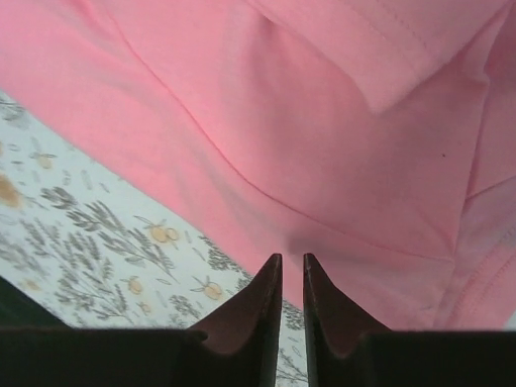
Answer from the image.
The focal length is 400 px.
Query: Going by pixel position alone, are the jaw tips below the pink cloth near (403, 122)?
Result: Yes.
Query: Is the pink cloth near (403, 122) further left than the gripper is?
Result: no
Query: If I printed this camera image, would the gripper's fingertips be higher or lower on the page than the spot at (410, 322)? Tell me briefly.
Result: The gripper's fingertips are higher in the camera image.
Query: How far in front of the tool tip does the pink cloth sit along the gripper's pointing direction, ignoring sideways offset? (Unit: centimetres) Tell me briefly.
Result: About 3.8 centimetres along the axis.
